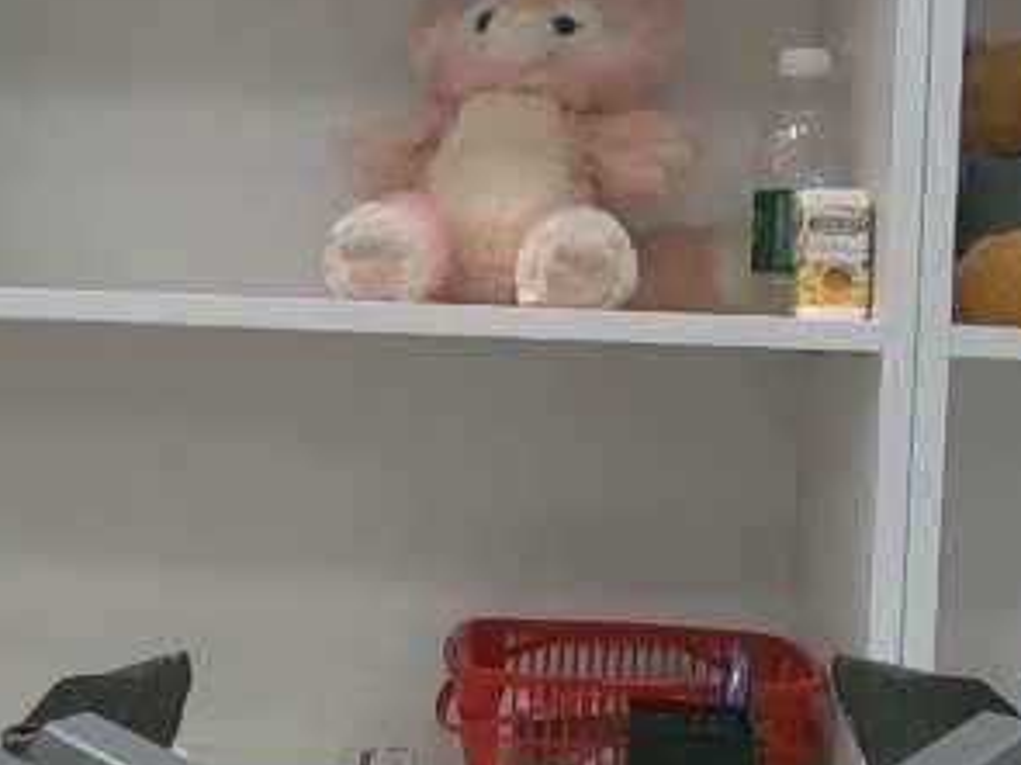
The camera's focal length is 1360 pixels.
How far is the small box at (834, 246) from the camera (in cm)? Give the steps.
Physical span ~ 7.7 cm
Edge pixels: (834, 188), (834, 316)
Span in the image = 316 - 188 = 128 px
Distance from the camera = focal length * physical span / span in the image = 1360 * 7.7 / 128 = 81.8 cm
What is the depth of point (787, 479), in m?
1.026
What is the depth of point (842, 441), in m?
0.882
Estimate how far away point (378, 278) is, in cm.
84.2
